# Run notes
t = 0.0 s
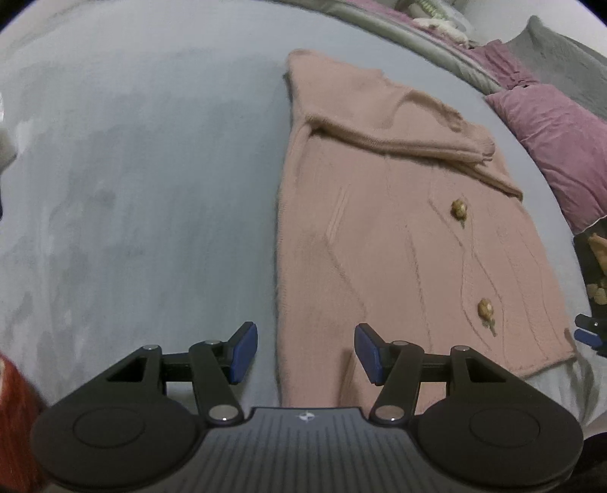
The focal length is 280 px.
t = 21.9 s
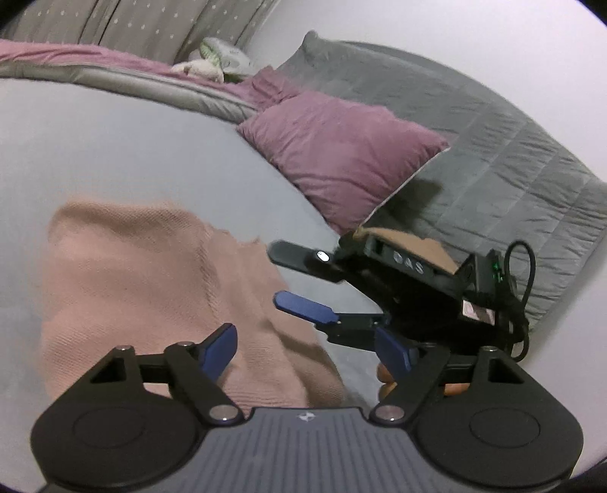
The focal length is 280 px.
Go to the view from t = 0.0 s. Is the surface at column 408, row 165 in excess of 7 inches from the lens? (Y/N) Y
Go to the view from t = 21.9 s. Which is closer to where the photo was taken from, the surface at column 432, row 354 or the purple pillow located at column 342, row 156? the surface at column 432, row 354
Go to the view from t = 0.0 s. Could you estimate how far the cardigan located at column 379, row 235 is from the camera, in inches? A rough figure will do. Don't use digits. nine inches
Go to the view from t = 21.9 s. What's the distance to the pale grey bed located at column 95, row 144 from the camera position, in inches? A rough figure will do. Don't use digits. sixteen inches
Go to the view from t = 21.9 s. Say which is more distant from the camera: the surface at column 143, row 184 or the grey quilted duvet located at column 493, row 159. the grey quilted duvet located at column 493, row 159
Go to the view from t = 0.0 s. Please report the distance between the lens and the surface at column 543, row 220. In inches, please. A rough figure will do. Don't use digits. seventeen inches
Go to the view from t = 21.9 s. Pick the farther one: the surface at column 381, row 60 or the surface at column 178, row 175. the surface at column 381, row 60
